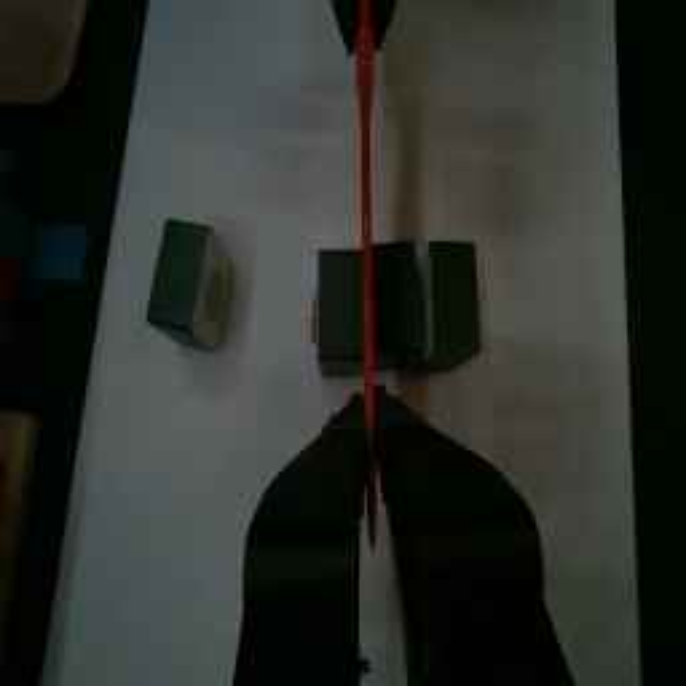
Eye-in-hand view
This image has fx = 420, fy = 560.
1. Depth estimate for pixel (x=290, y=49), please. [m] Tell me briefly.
Looks like 0.224 m.
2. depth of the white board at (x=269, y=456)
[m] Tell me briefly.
Close to 0.197 m.
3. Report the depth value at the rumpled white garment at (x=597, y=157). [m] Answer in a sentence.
I'd need a view that shows the rumpled white garment, and this one doesn't.
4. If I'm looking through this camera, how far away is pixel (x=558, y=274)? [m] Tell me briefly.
0.208 m from the camera.
